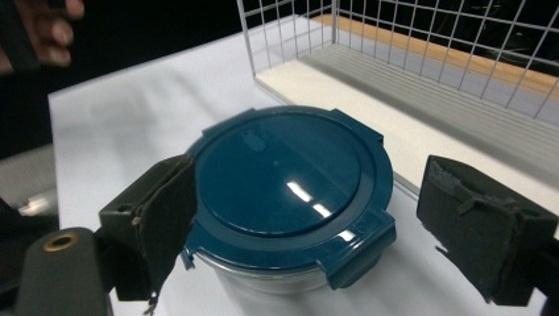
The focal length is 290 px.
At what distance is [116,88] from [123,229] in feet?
1.56

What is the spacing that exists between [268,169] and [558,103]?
32.7 centimetres

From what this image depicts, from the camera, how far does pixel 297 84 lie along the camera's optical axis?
1.251ft

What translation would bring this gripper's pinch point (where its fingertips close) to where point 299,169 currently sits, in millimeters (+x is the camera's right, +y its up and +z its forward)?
(5, 1, 75)

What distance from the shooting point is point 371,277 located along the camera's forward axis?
20.0 centimetres

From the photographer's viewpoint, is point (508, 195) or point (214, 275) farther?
point (214, 275)

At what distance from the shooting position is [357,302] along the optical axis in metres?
0.19

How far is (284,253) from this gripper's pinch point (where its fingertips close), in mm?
55

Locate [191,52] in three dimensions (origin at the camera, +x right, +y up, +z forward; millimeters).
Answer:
(-163, 202, 539)

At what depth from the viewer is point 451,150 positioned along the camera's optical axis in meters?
0.26

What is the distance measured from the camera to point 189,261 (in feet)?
0.54

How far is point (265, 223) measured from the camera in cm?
16.2

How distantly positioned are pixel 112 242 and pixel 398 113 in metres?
0.30

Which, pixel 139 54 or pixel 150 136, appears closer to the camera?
pixel 150 136

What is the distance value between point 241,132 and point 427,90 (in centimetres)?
24.1

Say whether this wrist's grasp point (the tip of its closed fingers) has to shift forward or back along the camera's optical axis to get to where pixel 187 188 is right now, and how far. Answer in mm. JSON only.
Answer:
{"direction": "back", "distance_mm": 25}

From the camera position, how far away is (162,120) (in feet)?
1.24

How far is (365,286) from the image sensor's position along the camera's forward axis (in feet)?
0.64

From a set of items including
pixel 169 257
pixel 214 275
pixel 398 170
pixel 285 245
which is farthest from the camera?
pixel 398 170

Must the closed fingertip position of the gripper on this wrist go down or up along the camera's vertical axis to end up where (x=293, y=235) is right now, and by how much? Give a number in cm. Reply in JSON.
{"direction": "down", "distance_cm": 3.3}

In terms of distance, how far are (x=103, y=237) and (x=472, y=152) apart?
28.8cm

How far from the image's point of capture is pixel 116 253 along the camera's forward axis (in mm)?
65

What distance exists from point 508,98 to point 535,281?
331 mm

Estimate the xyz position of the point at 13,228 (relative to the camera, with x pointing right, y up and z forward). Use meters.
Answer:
(-0.313, -0.083, 0.337)

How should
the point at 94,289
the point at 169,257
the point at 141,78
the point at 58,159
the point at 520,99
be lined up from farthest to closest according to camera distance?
the point at 141,78, the point at 58,159, the point at 520,99, the point at 169,257, the point at 94,289

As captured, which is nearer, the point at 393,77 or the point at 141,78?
the point at 393,77

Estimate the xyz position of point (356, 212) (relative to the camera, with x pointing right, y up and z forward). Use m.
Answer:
(0.044, -0.030, 0.160)
